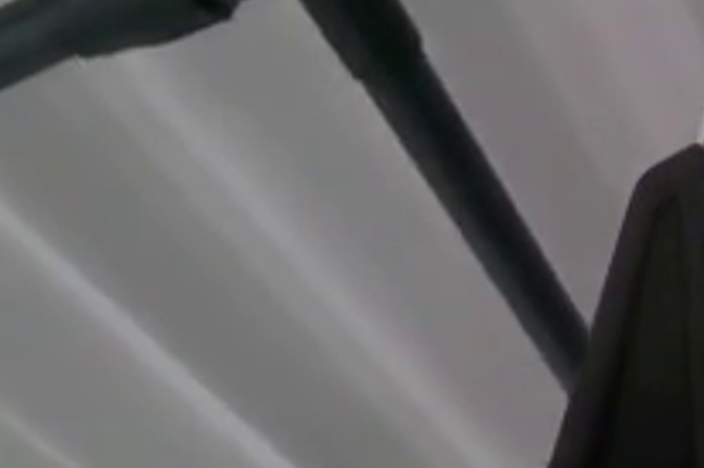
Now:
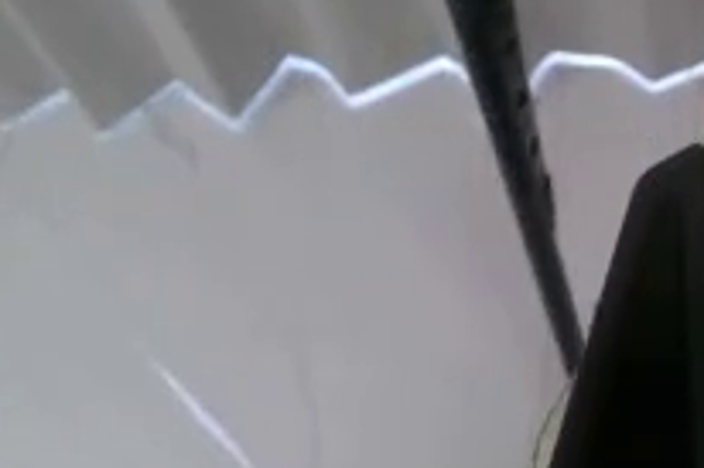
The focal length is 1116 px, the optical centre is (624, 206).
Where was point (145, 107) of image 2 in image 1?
out of view
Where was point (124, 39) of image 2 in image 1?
out of view
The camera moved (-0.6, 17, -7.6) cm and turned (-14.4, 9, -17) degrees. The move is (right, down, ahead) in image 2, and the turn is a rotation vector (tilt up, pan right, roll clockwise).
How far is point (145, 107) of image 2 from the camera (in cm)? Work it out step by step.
Match in image 1: out of view, so can't triangulate
Depth ~ 156.0 cm
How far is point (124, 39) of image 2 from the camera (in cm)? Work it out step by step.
Match in image 1: out of view, so can't triangulate
Depth ~ 149.7 cm
